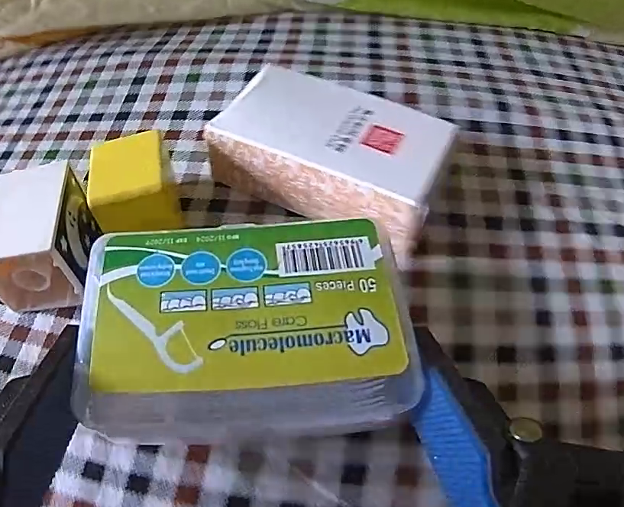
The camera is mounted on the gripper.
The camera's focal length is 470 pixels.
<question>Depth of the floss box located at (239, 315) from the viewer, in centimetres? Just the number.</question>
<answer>10</answer>
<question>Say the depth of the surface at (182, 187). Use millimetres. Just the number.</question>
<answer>169</answer>
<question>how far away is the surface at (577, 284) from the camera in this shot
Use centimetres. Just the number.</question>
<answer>14</answer>
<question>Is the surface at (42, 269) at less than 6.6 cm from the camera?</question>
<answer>no</answer>
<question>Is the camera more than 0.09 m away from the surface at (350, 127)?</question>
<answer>yes</answer>
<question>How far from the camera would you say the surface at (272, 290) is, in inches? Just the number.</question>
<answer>4</answer>
